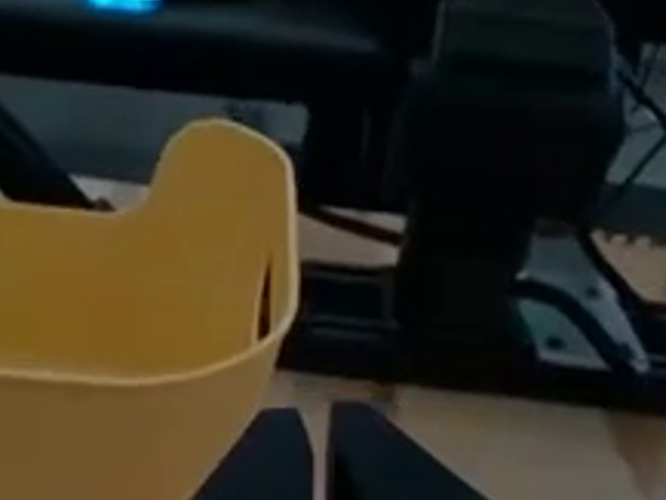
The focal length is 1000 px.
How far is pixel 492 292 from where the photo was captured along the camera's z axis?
444 millimetres

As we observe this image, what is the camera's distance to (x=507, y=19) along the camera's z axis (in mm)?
400

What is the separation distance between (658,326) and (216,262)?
0.224 metres

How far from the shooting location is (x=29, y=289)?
0.383 metres

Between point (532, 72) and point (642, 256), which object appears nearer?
point (532, 72)

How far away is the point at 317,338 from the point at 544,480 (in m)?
0.109

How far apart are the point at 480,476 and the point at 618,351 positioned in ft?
0.299

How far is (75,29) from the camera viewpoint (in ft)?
2.276

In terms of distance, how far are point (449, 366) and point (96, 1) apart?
417 mm

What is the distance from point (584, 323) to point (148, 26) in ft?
1.282

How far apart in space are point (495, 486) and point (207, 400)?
0.650 feet

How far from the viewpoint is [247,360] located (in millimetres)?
231

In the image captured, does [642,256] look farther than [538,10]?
Yes

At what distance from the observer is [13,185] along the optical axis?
40.8 centimetres

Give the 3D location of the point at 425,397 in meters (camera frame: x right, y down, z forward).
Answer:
(0.038, 0.064, 0.441)

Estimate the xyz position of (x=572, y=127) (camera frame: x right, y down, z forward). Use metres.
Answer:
(0.089, -0.047, 0.398)

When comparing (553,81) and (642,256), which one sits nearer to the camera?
(553,81)

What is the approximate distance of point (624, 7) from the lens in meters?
0.762

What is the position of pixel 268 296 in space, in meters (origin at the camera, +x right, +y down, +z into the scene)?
(-0.020, 0.014, 0.292)

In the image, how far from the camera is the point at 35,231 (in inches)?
14.86

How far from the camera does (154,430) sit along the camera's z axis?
8.91 inches
